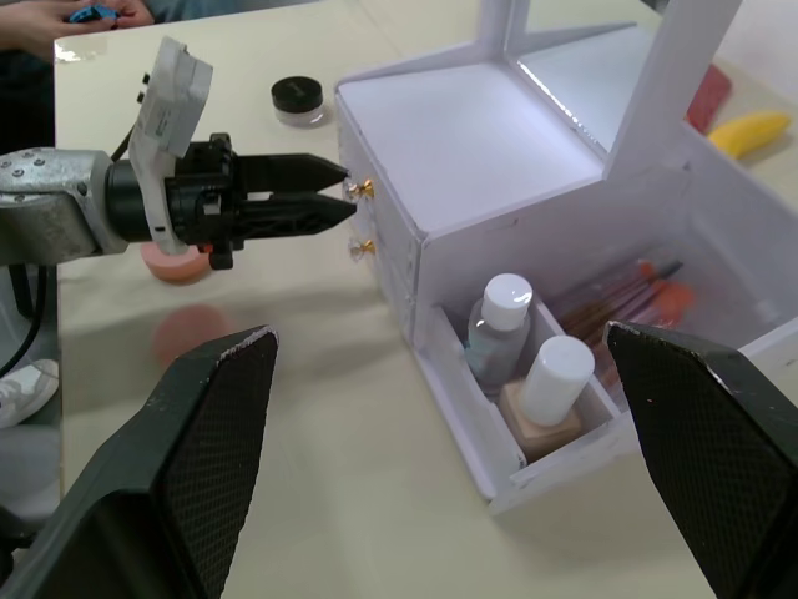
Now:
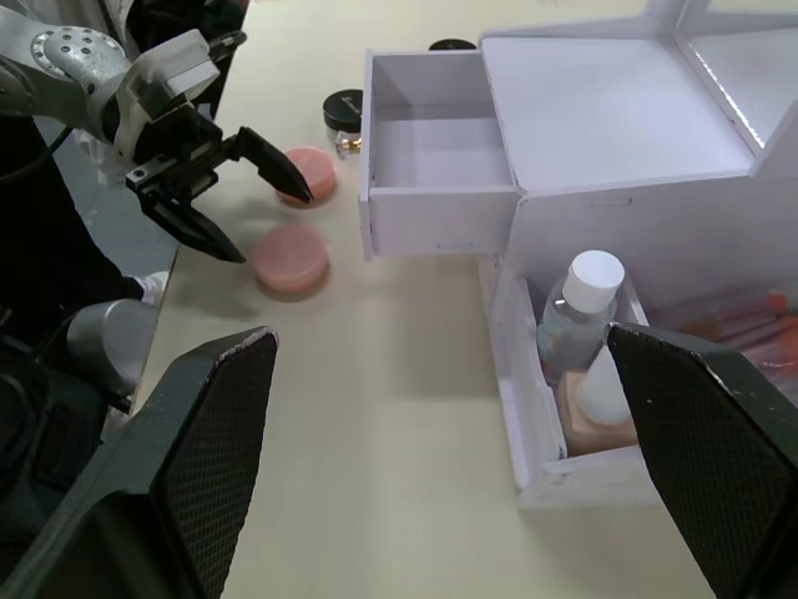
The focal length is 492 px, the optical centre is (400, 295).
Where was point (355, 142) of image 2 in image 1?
hidden
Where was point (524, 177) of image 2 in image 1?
[420, 220]
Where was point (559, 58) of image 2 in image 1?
[413, 93]
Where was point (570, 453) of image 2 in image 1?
[529, 460]
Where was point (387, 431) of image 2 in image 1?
[349, 486]
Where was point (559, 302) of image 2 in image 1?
[479, 324]
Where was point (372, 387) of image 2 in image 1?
[321, 448]
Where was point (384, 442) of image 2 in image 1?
[350, 498]
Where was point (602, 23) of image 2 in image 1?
[442, 54]
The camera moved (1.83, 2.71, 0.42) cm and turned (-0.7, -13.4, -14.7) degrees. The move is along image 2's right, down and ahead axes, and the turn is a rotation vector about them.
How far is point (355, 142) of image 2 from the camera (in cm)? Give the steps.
Same point in image 1: hidden, so can't triangulate
Estimated depth ≈ 44.7 cm
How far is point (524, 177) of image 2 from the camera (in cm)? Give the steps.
Same point in image 1: (420, 220)
Lens distortion: small
Without the rotation = (420, 220) rotated by (0.7, 13.4, 14.7) degrees = (558, 234)
Shift in y = 234 - 177 = 57 px
Pixels from centre = 234 - 295 = -61 px
Depth = (focal length × move down - pixels from centre × move ahead) / shift = (492 × 2.71 - (-61) × 0.42) / 57 = (1333.32 - (-25.62)) / 57 = 1358.94 / 57 = 23.8 cm
